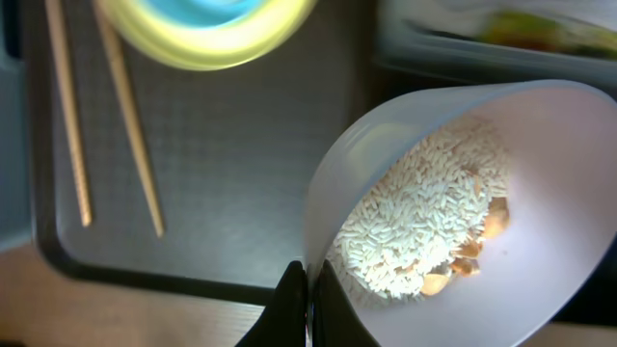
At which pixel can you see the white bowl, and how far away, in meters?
(549,194), 0.126 meters

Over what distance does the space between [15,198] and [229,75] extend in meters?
0.222

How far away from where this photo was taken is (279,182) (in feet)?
0.955

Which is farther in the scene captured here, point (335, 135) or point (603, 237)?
point (335, 135)

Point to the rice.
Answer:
(415, 226)

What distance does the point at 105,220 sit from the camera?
1.002 ft

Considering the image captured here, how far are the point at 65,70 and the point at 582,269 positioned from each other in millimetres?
386

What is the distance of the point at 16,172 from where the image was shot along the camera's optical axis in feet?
0.907

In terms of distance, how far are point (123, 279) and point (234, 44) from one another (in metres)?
0.255

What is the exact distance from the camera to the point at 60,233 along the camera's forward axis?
310 millimetres

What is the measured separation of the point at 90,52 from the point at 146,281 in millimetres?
224

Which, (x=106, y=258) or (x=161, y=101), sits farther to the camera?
(x=106, y=258)

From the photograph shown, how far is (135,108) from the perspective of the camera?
284 mm

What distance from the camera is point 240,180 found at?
0.959 ft

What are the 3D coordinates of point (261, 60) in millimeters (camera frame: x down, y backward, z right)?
(-97, -272, -38)

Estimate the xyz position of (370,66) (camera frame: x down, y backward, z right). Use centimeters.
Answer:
(-9.0, -26.8, 5.6)

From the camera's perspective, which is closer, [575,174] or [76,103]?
[575,174]

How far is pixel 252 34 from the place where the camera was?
0.866 feet

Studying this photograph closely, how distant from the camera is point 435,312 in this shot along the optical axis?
0.137 meters
